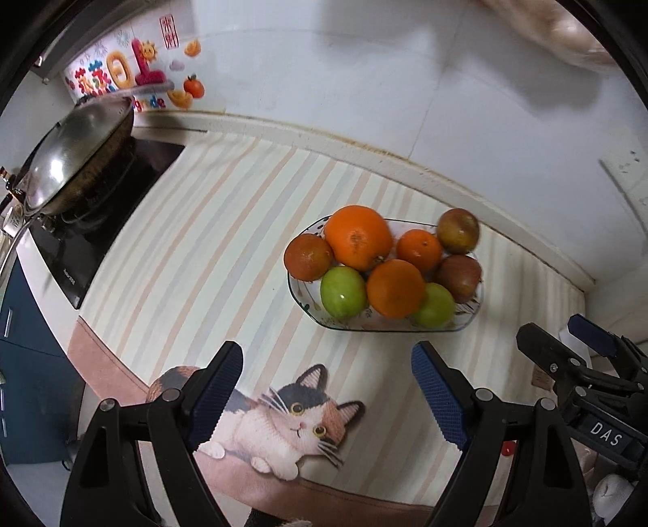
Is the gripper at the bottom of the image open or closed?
The gripper is open.
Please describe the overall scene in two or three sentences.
A kitchen counter is covered by a striped mat decorated with a cartoon cat, and a dish of orange, green and reddish-brown fruit rests on it. A lidded pan sits on a black cooktop at the left, near colourful stickers on the white wall. Black robotic arms with blue-padded jaws extend into the view from below and from the right.
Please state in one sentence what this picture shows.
The picture shows a robot's view of a kitchen counter with a plate of assorted fruit on a striped mat, with black robotic grippers in the foreground.
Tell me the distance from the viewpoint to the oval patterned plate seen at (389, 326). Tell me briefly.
I'd estimate 28.5 cm.
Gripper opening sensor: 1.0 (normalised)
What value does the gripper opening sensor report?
1.0 (normalised)
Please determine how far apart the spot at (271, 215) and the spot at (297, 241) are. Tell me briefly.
It's about 11.5 cm.
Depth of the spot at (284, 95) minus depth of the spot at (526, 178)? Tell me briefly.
6.0 cm farther.
